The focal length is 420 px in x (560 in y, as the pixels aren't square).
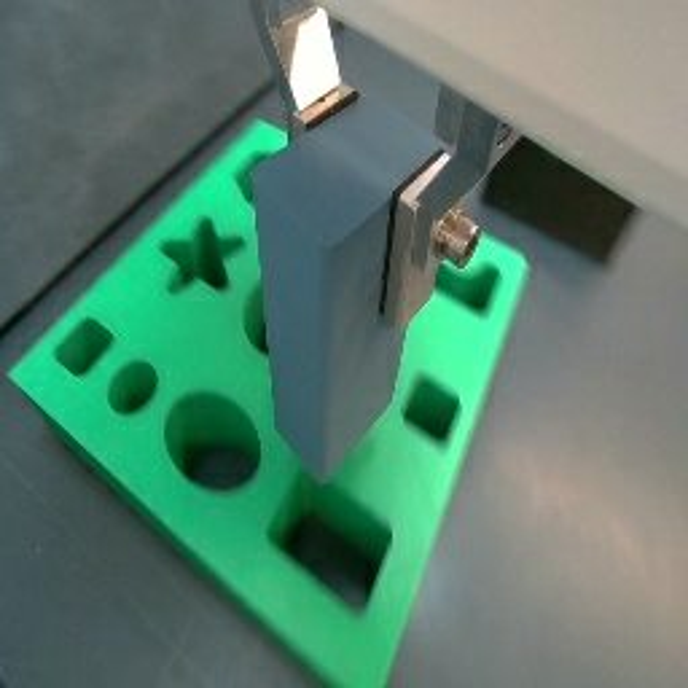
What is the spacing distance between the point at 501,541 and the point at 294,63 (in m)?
0.223

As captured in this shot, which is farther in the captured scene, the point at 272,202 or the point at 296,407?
the point at 296,407

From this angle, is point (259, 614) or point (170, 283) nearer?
point (259, 614)

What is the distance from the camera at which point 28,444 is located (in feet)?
0.872

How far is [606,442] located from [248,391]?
0.236 m

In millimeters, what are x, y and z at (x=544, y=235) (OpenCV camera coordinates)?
(186, -75, 373)

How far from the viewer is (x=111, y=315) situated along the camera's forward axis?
0.827 ft

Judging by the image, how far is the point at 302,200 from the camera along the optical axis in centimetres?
11.1

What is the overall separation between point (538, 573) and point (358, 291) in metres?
0.194

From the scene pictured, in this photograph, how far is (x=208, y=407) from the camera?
238 mm

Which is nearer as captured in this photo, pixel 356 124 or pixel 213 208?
pixel 356 124

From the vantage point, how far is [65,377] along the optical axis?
9.10 inches

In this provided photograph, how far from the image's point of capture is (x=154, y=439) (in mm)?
216

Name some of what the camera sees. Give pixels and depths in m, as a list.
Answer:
- block [337,296]: 0.116 m
- board [162,337]: 0.246 m

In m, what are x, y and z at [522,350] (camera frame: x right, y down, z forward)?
(0.139, 0.002, 0.313)

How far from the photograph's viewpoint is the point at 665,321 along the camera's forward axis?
33.1cm

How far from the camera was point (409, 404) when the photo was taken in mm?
259

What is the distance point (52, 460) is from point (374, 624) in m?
0.214
